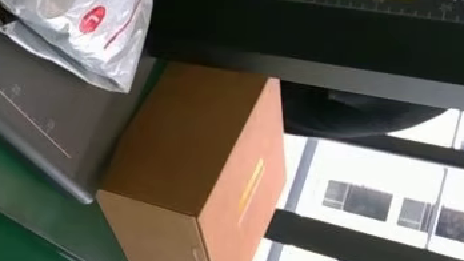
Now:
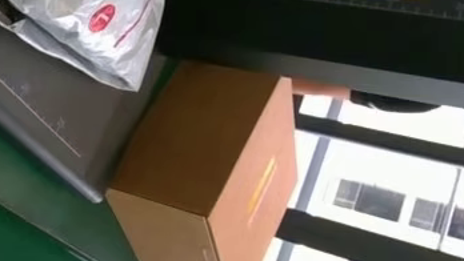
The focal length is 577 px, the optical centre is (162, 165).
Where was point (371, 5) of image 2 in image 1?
[357, 7]
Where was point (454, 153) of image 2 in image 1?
[440, 153]
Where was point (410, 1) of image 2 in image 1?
[395, 3]
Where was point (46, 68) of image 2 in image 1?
[36, 70]
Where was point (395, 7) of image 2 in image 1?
[381, 8]
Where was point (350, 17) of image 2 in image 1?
[336, 19]
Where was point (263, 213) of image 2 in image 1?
[252, 214]
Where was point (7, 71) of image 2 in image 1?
out of view
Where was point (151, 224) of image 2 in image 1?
[141, 225]
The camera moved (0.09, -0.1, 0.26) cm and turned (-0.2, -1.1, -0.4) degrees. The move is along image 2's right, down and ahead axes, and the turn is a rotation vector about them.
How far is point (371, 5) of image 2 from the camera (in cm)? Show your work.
Match in image 1: (357, 7)
Lens distortion: small
Without the rotation = (357, 7) rotated by (0.2, 1.1, 0.4) degrees = (371, 5)
Shift in x = 371 - 371 = 0 px, too small to triangulate
Depth ≈ 44.8 cm
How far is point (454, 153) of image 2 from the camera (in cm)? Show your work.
Match in image 1: (440, 153)
Lens distortion: small
Without the rotation = (440, 153) rotated by (0.2, 1.1, 0.4) degrees = (454, 153)
Shift in x = 454 - 454 = 0 px, too small to triangulate
Depth ≈ 363.1 cm
